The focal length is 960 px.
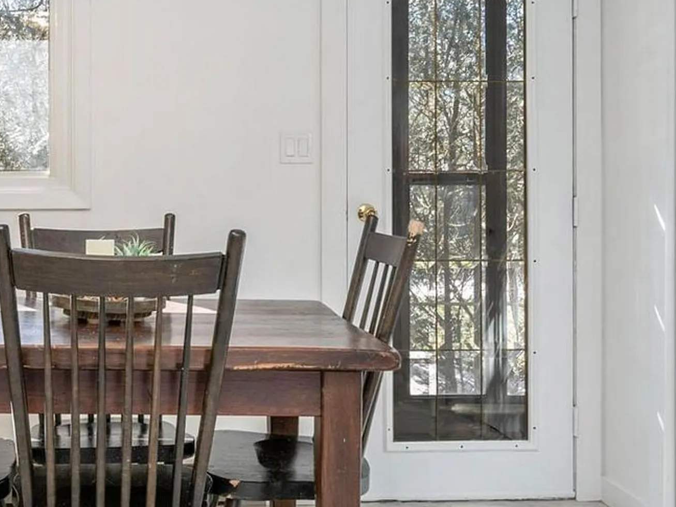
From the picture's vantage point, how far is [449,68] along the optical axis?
3565mm

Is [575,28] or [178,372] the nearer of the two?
[178,372]

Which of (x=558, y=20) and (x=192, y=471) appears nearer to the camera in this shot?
(x=192, y=471)

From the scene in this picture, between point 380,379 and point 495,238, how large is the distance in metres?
1.45

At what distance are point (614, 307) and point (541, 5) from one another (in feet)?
3.57

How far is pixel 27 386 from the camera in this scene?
1.85m

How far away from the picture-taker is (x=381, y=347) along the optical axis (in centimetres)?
202

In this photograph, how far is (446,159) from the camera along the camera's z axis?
3587 mm

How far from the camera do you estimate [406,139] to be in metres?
3.54

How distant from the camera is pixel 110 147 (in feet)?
10.8

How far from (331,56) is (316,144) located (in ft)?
1.03

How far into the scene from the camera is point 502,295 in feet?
12.0

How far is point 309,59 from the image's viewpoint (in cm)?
344

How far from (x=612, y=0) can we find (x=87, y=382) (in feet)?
8.02

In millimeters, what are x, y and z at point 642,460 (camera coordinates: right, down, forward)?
(954, 663, 3447)

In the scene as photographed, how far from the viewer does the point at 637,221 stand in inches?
135

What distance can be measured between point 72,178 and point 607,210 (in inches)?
74.1

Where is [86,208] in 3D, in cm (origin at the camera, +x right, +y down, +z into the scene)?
(-88, -16, 329)

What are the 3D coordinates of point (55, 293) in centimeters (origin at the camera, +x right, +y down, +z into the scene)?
(-50, 7, 166)

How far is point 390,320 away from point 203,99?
4.75ft
